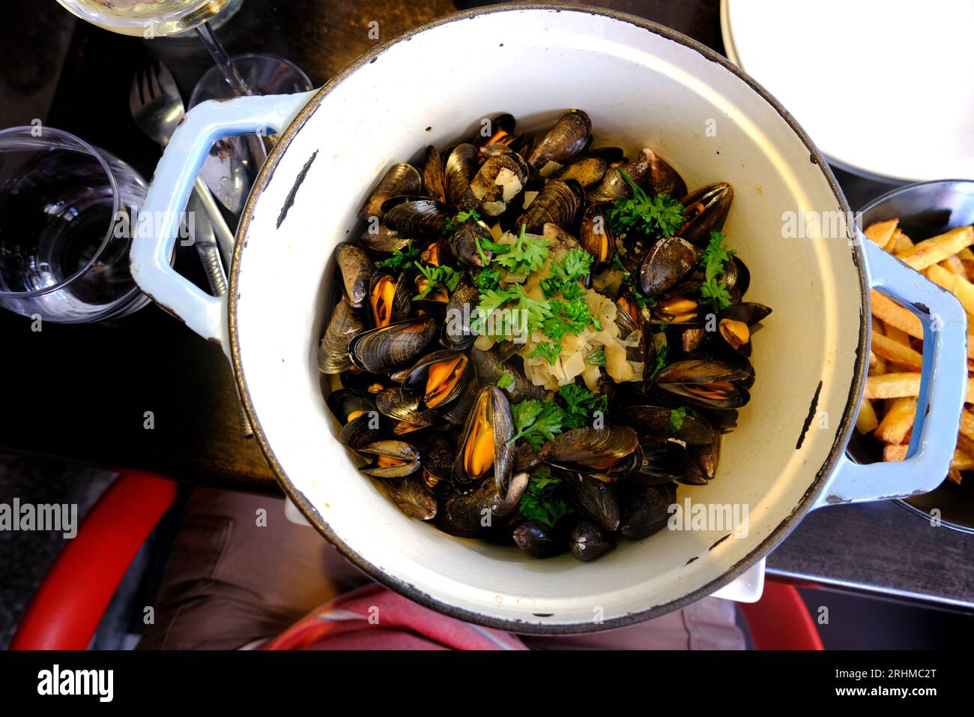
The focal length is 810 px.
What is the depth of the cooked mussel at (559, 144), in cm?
40.1
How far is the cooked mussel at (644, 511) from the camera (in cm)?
37.1
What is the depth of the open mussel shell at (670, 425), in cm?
37.5
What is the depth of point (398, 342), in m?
0.371
